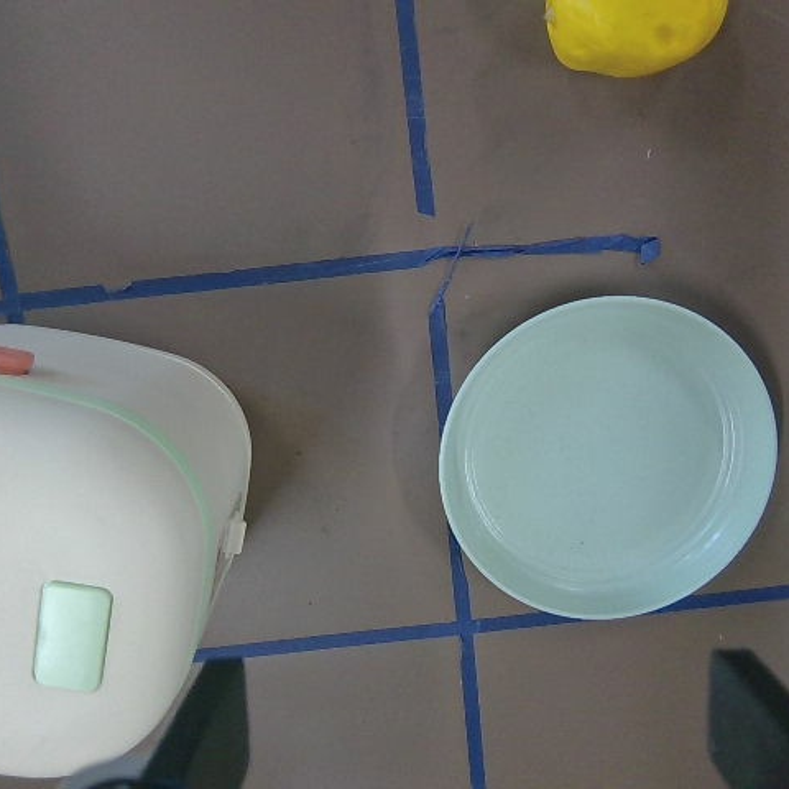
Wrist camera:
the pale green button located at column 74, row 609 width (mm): 26
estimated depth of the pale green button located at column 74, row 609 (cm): 28.7
